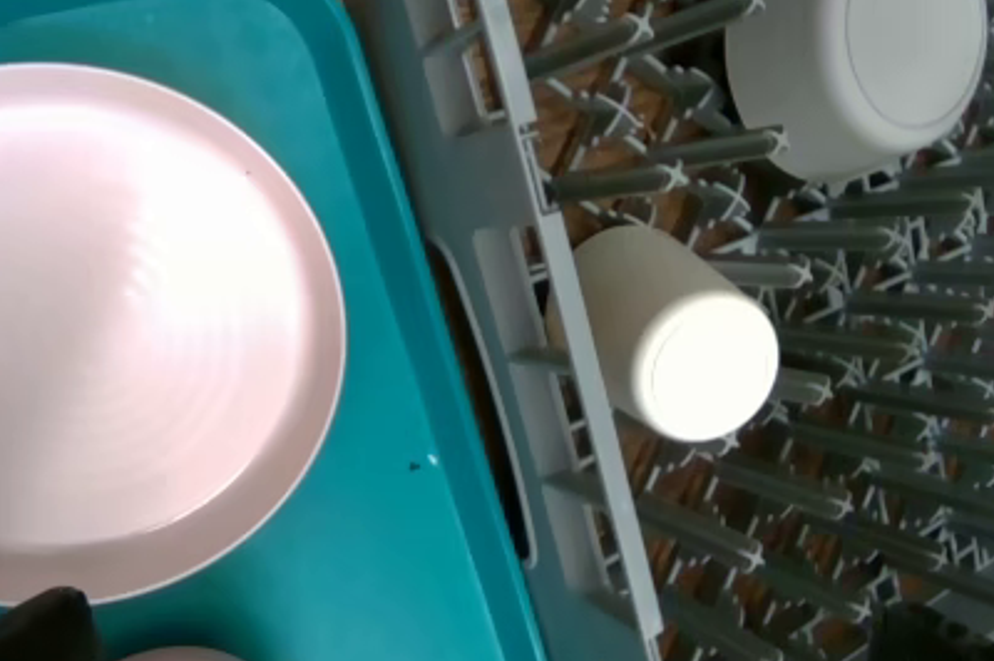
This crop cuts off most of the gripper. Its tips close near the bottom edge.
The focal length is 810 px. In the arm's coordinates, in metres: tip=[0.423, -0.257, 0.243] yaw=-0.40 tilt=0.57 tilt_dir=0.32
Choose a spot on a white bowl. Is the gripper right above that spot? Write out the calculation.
White bowl: at (41, 324)
Spot straight below the gripper: (213, 378)
Offset right in the image ≈ -0.058 m
Offset up in the image ≈ 0.022 m
Image right, in the arm's axes = (cos(yaw), sin(yaw)) = (cos(-0.40), sin(-0.40)) = (0.921, -0.389)
Image up, in the arm's axes = (-sin(yaw), cos(yaw)) = (0.389, 0.921)
Move = offset right * image right + offset up * image up = -0.058 * (0.921, -0.389) + 0.022 * (0.389, 0.921) = (-0.045, 0.043) m
Goal = tip + move = (0.423, -0.257) + (-0.045, 0.043) = (0.378, -0.214) m
Distance to move = sqrt((-0.045)^2 + 0.043^2) = 0.062 m
Lined up (within 0.02 m)? 0.062 >= 0.02, so no
